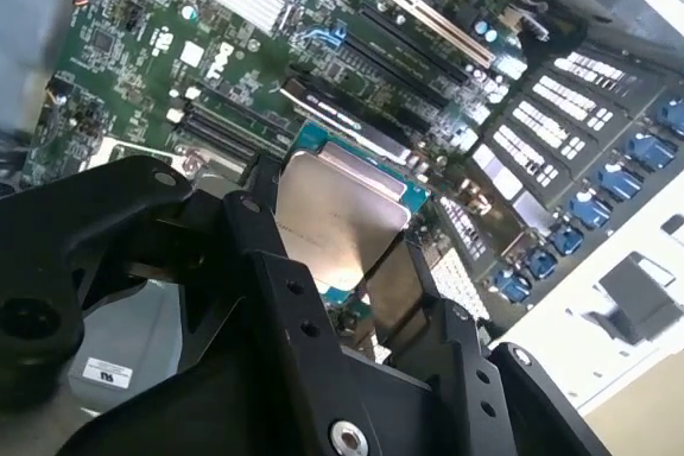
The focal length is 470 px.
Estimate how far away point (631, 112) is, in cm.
24.5
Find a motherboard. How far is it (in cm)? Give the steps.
Position in the image: (203, 52)
Endpoints: (59, 65), (523, 63)
Size in pixels = √((523 - 59)² + (65 - 63)²) = 464 px
Actual size ≈ 32.1 cm
Depth = focal length · actual size / size in pixels = 470 · 32.1 / 464 = 32.5 cm
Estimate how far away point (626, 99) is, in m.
0.25
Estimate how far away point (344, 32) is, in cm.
30.3
